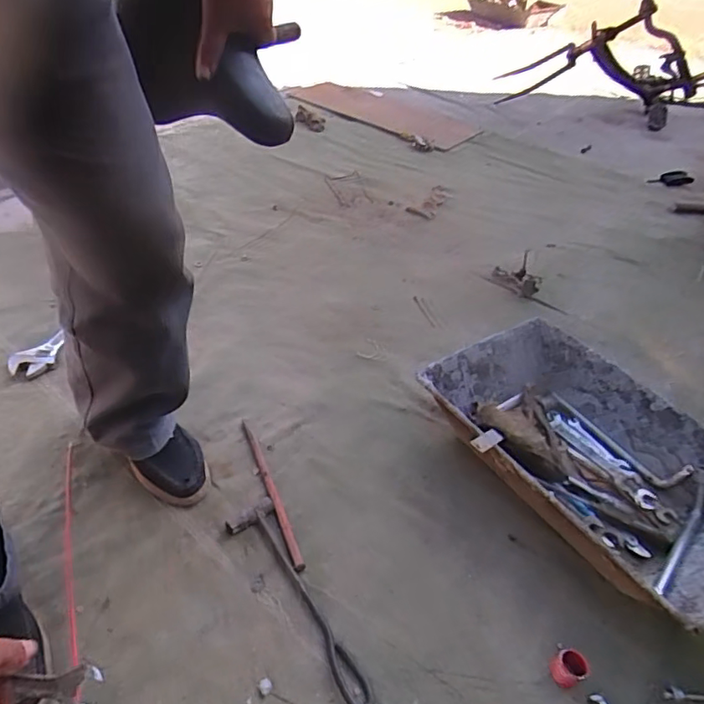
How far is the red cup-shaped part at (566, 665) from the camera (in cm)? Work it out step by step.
Opposite edges: (549, 668), (589, 669)
Real size across the view ≈ 4.9 cm
Size in the image = sqrt((589 - 549)^2 + (669 - 668)^2) = 40 px
Focal length ≈ 560 px
Distance from the camera = focal length * real size / size in the image = 560 * 4.9 / 40 = 68.6 cm
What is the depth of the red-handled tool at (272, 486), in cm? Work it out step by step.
Opposite edges: (245, 421), (301, 571)
Real size across the view ≈ 24.8 cm
Size in the image = sqrt((301 - 245)^2 + (571 - 421)^2) = 160 px
Distance from the camera = focal length * real size / size in the image = 560 * 24.8 / 160 = 86.8 cm
